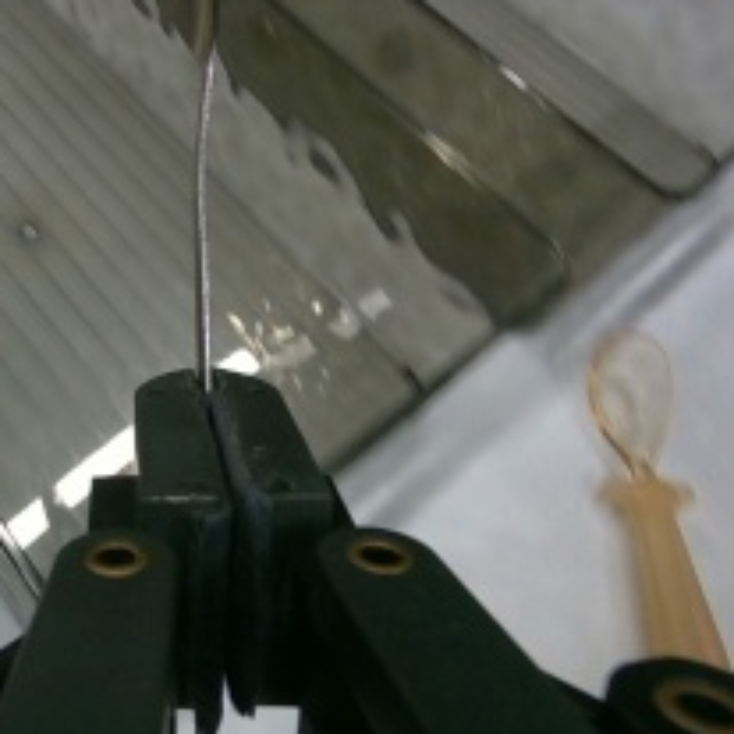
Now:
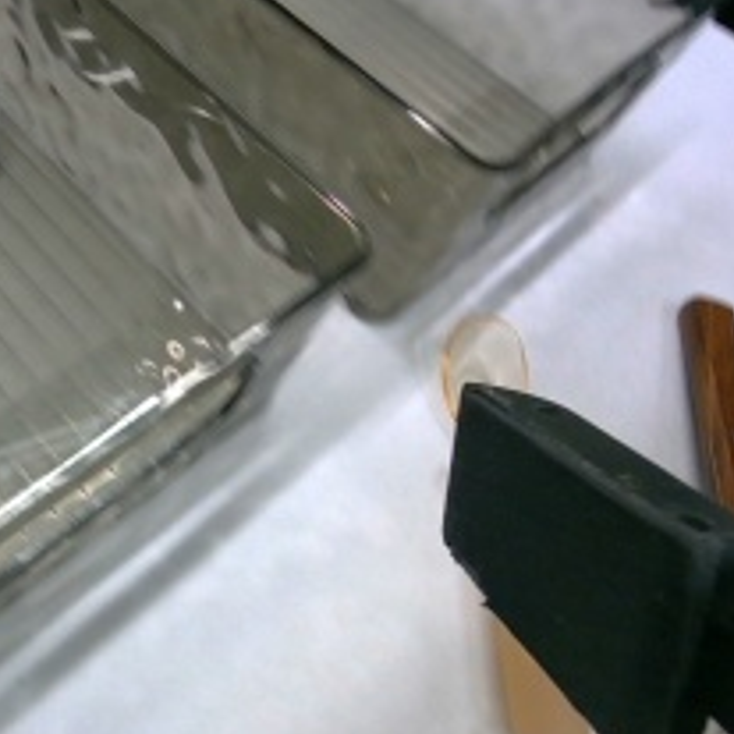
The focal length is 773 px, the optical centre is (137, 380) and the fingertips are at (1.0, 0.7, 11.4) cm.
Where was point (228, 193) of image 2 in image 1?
[406, 213]
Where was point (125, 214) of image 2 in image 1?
[284, 223]
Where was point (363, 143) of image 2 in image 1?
[533, 166]
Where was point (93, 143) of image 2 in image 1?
[260, 156]
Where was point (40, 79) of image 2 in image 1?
[209, 93]
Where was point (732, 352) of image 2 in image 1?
out of view
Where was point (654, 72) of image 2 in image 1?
out of view
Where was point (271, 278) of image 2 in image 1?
[443, 292]
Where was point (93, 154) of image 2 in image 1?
[258, 166]
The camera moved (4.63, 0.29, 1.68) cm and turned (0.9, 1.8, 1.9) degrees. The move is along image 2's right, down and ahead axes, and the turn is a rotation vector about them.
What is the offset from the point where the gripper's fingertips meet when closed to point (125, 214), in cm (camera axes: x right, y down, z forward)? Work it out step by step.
In image 1: (284, 223)
Lens distortion: small
Corrected for the turn = (284, 223) rotated by (-0.9, -1.8, -1.9) degrees = (254, 232)
Shift in x = 254 - 125 = 129 px
Pixels from centre = 254 - 137 = 117 px
Depth = (focal length · move right - pixels from centre · move ahead) / shift = (773 · 4.63 - 117 · 1.68) / 129 = (3578.99 - 196.56) / 129 = 3382.43 / 129 = 26.2 cm
Right of the camera = (x - centre x) · depth / focal length = (125 - 137) · 26.2 / 773 = -0.4 cm
Down from the camera = (y - centre y) · depth / focal length = (214 - 380) · 26.2 / 773 = -5.6 cm
Offset = (right, down, depth) - fingertips = (-0.4, -5.6, 26.2) - (1.0, 0.7, 11.4) = (-1.4, -6.3, 14.8) cm
Would closing now pinch that exact spot? no
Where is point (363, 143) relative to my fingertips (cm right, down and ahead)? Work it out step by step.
In image 1: (533, 166)
Lens distortion: small
Corrected for the turn = (533, 166) rotated by (-0.9, -1.8, -1.9) degrees = (494, 170)
Shift in x = 494 - 363 = 131 px
Pixels from centre = 494 - 137 = 357 px
Depth = (focal length · move right - pixels from centre · move ahead) / shift = (773 · 4.63 - 357 · 1.68) / 131 = (3578.99 - 599.76) / 131 = 2979.23 / 131 = 22.7 cm
Right of the camera = (x - centre x) · depth / focal length = (363 - 137) · 22.7 / 773 = 6.6 cm
Down from the camera = (y - centre y) · depth / focal length = (143 - 380) · 22.7 / 773 = -7.0 cm
Offset = (right, down, depth) - fingertips = (6.6, -7.0, 22.7) - (1.0, 0.7, 11.4) = (5.6, -7.7, 11.3) cm
Would closing now pinch that exact spot? no
